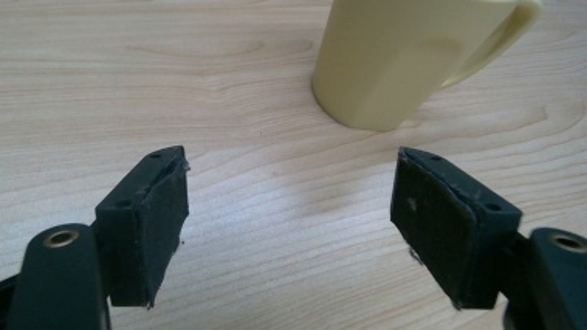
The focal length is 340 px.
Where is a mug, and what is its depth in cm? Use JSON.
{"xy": [409, 41], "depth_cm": 16.2}
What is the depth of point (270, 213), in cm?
17.7
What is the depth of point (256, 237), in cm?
16.7
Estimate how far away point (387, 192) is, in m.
0.200
